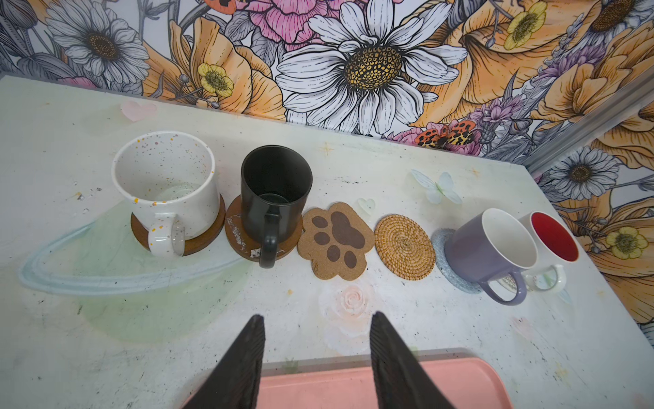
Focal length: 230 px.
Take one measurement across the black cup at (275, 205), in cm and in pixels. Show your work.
Real span ~ 12.7 cm
Edges: (275, 259), (277, 145)
Apparent span = sqrt((277 - 275)**2 + (259 - 145)**2) = 114 px
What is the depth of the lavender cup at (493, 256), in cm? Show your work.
Real span ~ 10.9 cm
Edges: (476, 282), (519, 221)
Apparent span = sqrt((519 - 476)**2 + (282 - 221)**2) = 75 px
Depth = focal length * real span / apparent span = 230 * 10.9 / 75 = 33.4 cm
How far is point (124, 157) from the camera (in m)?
0.228
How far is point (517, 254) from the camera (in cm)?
34.6
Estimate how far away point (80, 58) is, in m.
0.381
